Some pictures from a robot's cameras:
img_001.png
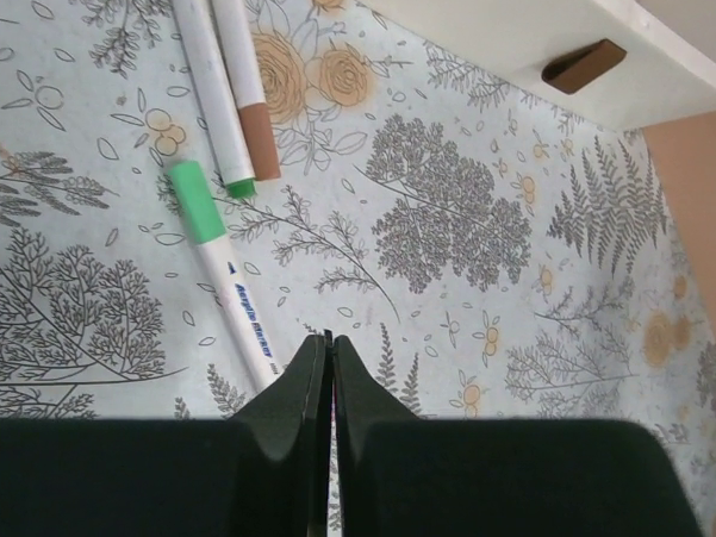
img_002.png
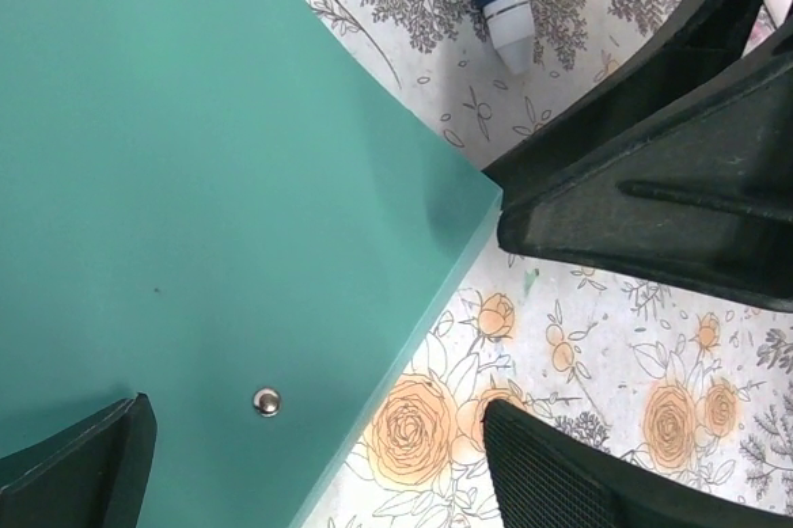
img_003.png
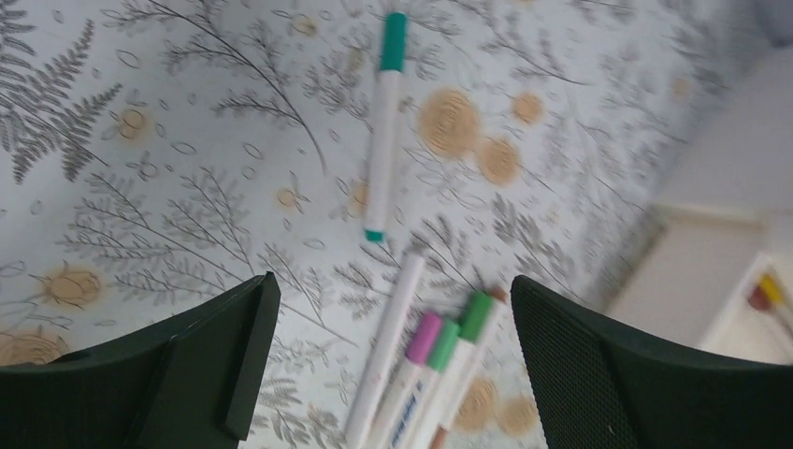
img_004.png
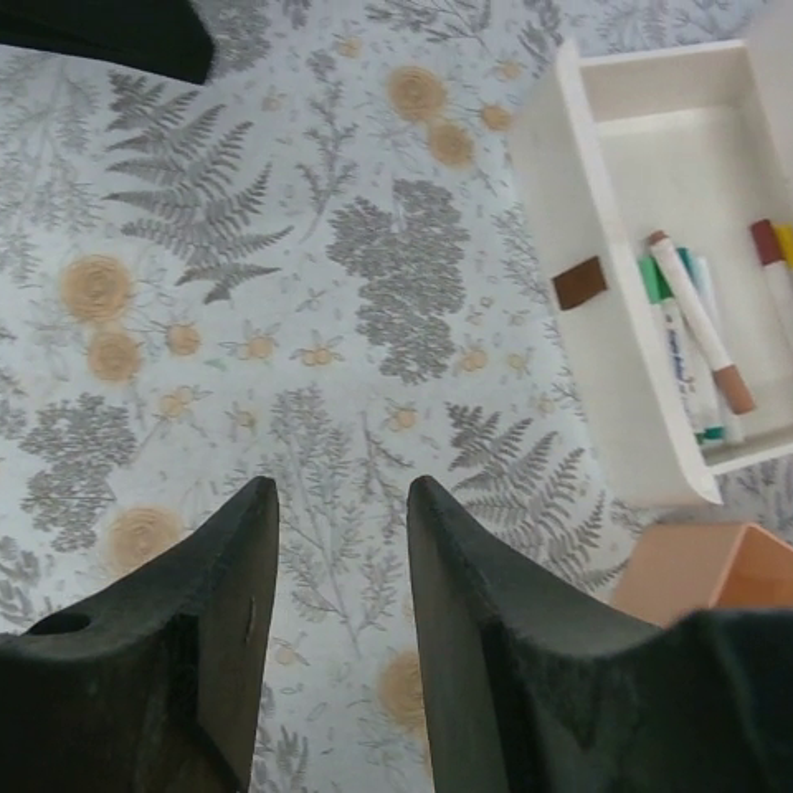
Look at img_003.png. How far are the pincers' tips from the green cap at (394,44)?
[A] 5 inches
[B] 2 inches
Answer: A
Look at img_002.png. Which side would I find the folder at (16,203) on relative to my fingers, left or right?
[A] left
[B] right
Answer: A
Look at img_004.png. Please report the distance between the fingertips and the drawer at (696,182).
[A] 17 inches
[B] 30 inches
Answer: A
